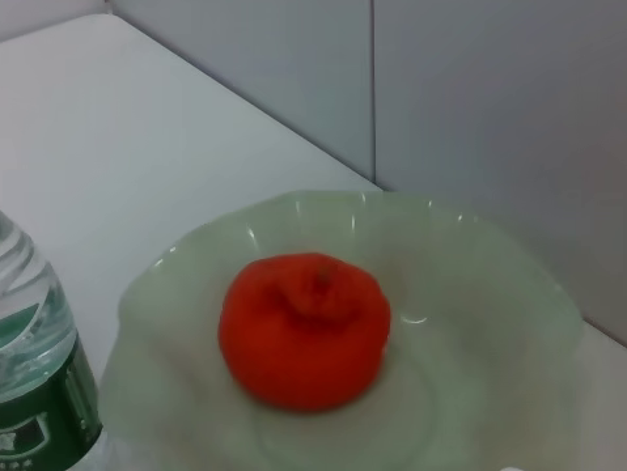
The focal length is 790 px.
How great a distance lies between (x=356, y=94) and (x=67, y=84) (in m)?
0.296

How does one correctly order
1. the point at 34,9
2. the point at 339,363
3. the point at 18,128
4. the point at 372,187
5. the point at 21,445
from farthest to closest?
the point at 34,9 → the point at 18,128 → the point at 372,187 → the point at 339,363 → the point at 21,445

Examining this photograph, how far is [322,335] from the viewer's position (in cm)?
37.4

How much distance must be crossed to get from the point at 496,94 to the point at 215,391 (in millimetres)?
212

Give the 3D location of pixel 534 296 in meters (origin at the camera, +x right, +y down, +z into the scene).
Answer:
(0.108, 0.030, 0.385)

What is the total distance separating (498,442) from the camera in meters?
0.366

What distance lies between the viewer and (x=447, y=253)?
42.5 centimetres

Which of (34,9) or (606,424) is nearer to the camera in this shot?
(606,424)

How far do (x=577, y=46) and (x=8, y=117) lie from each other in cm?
46.9

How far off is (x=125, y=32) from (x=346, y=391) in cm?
50.8

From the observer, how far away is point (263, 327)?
14.85 inches

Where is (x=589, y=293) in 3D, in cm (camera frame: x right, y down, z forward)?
(14.9, 3.1, 42.7)

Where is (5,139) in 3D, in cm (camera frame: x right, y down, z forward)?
(-23.9, -7.5, 62.5)

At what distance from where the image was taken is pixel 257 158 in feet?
1.919

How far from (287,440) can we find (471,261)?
5.21 inches

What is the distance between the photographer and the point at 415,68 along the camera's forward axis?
0.461m

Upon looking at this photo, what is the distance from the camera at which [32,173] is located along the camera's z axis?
587mm

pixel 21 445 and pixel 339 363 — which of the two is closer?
pixel 21 445

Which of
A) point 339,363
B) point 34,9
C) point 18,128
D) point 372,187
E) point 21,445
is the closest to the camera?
point 21,445

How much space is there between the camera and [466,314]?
1.367ft

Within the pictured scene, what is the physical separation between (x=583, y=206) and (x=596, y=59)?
0.080m

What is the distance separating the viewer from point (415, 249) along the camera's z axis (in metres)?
0.434

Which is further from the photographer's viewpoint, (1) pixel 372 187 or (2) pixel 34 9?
(2) pixel 34 9
